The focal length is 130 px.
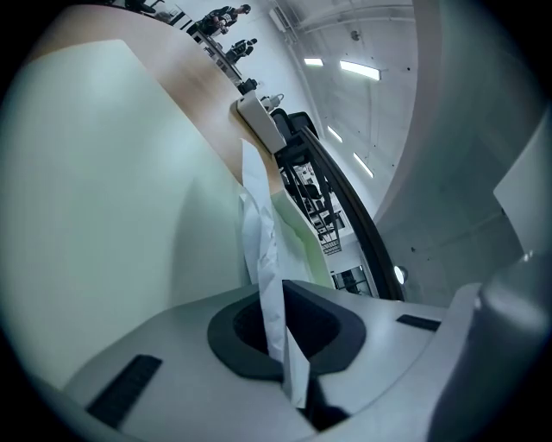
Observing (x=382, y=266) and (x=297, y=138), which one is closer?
(x=382, y=266)

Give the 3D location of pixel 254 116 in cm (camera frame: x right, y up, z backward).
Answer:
(-8.6, 40.4, -42.2)

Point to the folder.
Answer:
(103, 172)

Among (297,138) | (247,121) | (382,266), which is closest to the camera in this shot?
(382,266)

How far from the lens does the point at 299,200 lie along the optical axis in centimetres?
69.9

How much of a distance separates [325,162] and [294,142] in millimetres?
355

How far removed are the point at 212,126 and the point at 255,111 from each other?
11.34 inches

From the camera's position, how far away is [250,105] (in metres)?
0.39

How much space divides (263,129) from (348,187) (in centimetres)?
42.1

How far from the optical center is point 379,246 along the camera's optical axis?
0.36m

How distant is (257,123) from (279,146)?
0.15 metres

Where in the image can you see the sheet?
[258, 232]

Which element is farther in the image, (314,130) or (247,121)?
(314,130)

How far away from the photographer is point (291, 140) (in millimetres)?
802

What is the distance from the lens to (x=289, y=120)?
0.86 metres

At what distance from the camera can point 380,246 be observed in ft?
1.17

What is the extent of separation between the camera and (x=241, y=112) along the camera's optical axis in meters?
0.40

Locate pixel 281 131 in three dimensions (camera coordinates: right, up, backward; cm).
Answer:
(3.5, 70.6, -91.9)

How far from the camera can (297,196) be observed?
0.72 meters
